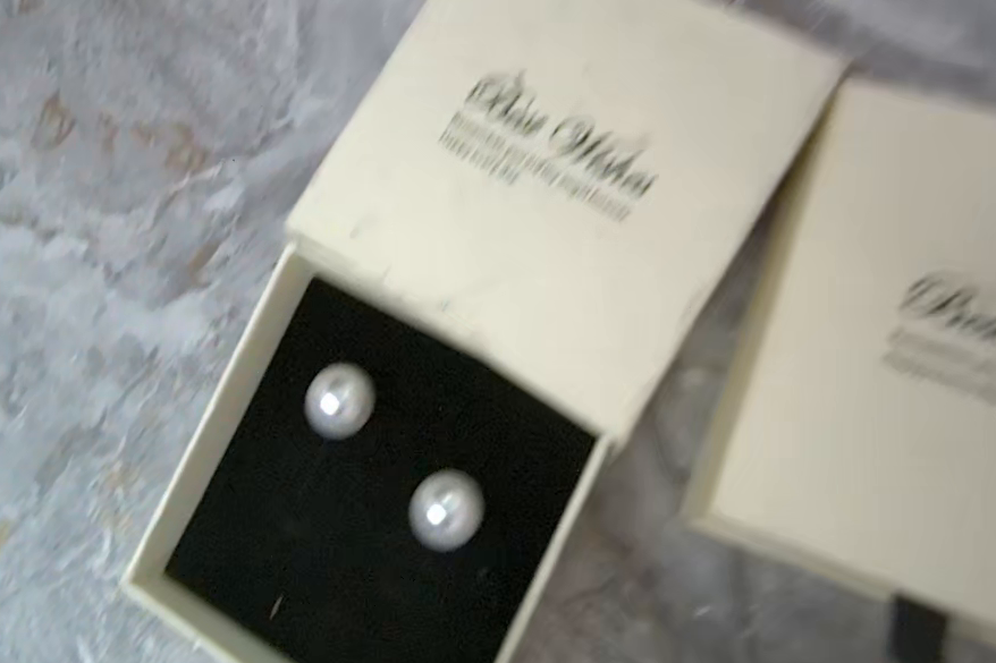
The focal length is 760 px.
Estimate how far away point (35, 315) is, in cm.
20.8
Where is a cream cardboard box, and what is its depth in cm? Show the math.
Location: (568, 142)
Endpoints: (287, 241), (629, 429)
Apparent size = √((629 − 287)² + (429 − 241)²) = 390 px
Real size ≈ 7.7 cm
Depth = focal length × real size ÷ apparent size = 760 × 7.7 ÷ 390 = 15.0 cm
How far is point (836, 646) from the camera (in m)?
0.15
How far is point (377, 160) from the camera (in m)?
0.16
